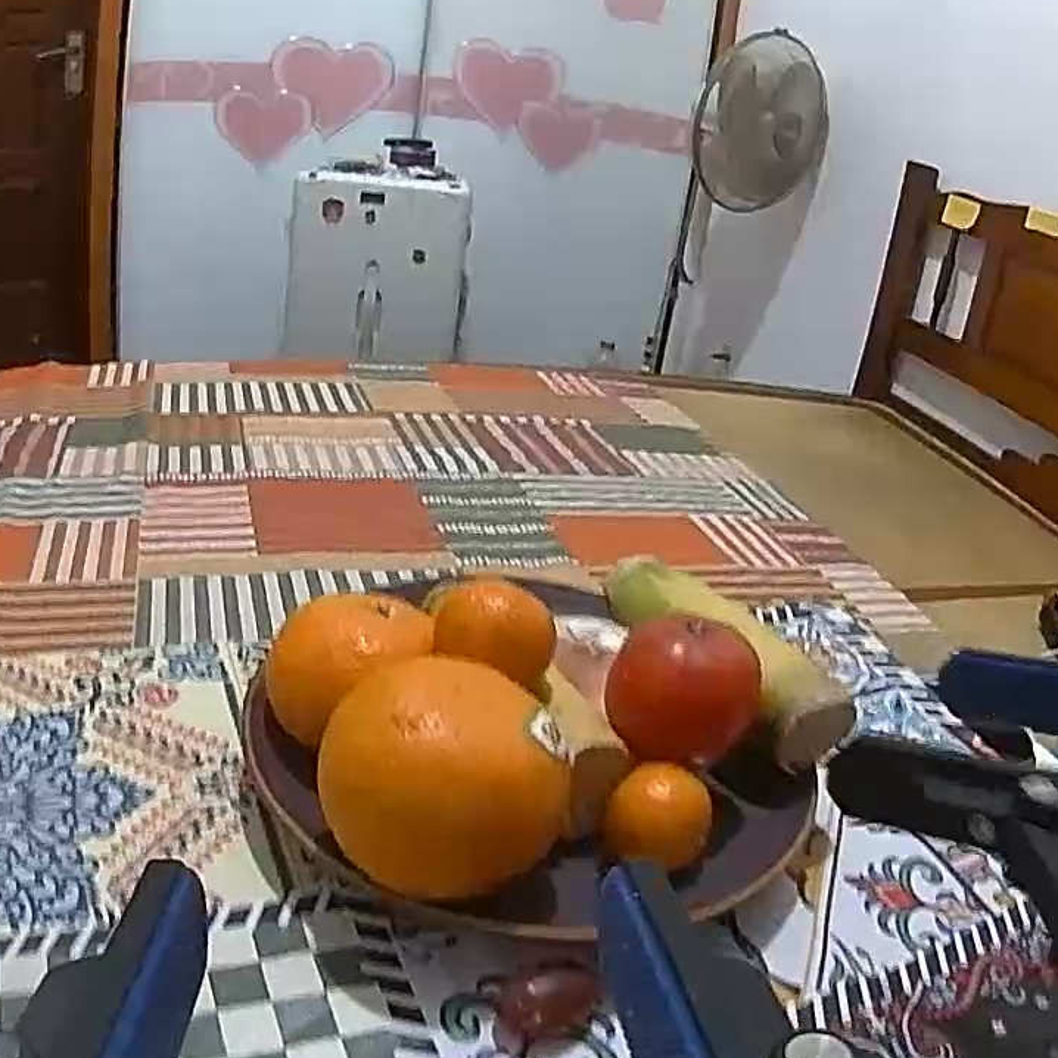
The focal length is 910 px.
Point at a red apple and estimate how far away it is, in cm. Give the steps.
Pixel: (687, 680)
Edge pixels: (674, 763), (692, 616)
Size in pixels = sqrt((692 - 674)**2 + (763 - 616)**2) = 148 px
Actual size ~ 4.4 cm
Distance = focal length * actual size / size in pixels = 910 * 4.4 / 148 = 27.1 cm
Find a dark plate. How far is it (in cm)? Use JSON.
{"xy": [761, 806], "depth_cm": 28.5}
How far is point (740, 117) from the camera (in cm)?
154.1
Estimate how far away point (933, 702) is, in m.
0.381
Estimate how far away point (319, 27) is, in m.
1.727
